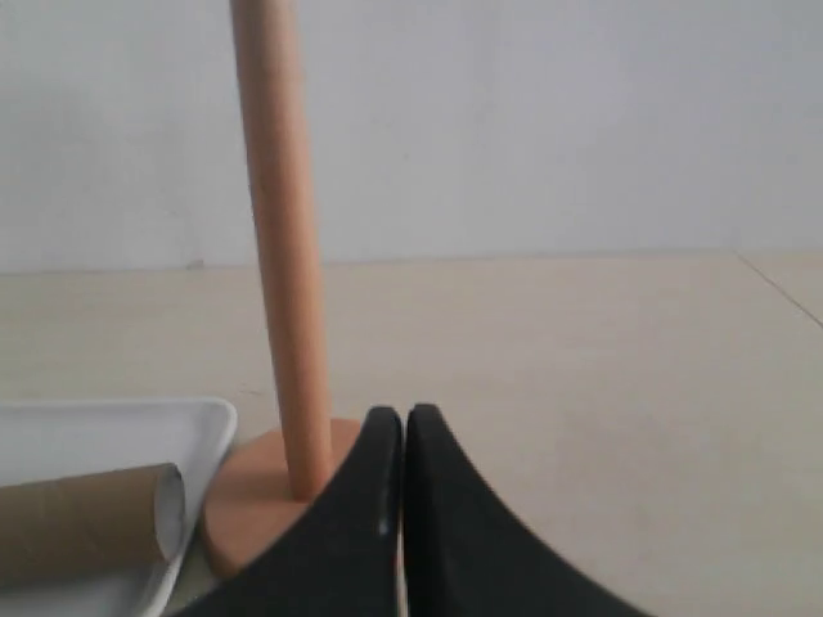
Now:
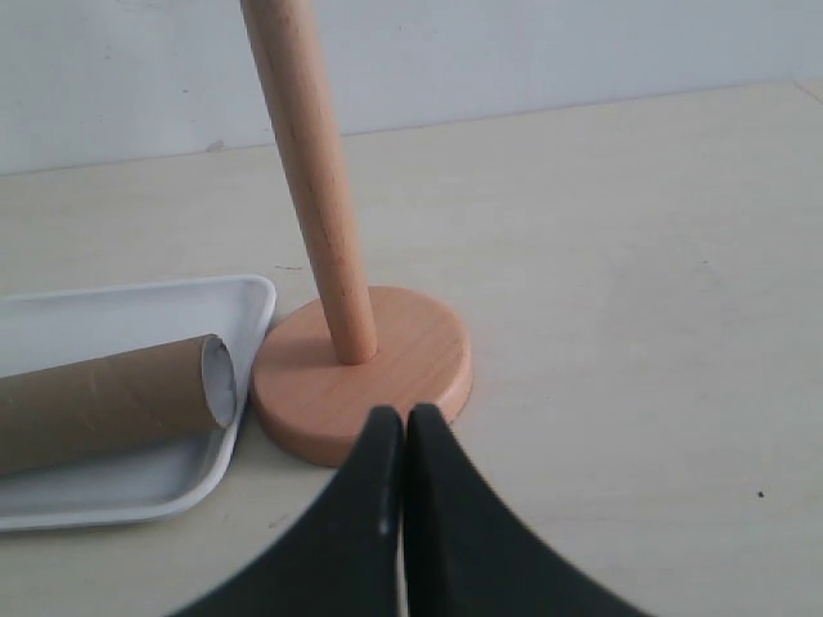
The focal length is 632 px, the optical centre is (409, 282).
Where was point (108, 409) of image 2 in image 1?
[54, 536]
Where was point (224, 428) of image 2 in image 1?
[168, 561]
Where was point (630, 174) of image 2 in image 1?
[583, 321]
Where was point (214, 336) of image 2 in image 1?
[171, 464]
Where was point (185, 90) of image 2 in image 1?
[171, 212]
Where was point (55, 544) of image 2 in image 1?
out of view
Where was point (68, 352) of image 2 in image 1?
[18, 468]
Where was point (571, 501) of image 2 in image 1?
out of view
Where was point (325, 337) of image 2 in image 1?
[281, 468]
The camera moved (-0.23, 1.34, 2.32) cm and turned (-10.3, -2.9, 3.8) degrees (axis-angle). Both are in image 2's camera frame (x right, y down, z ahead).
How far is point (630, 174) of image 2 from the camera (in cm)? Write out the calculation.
In image 1: (583, 321)
Lens distortion: small
Without the rotation = (583, 321) rotated by (10.3, 2.9, -3.8) degrees = (618, 194)
Shift in y = 194 − 174 = 20 px
Pixels from centre = 194 − 282 = -88 px
Depth = (focal length × move down − pixels from centre × move ahead) / shift = (632 × 1.34 − (-88) × 2.32) / 20 = (846.88 − (-204.16)) / 20 = 1051.04 / 20 = 52.6 cm
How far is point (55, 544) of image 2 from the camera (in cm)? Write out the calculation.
In image 1: out of view, so can't triangulate
Depth ≈ 31.3 cm
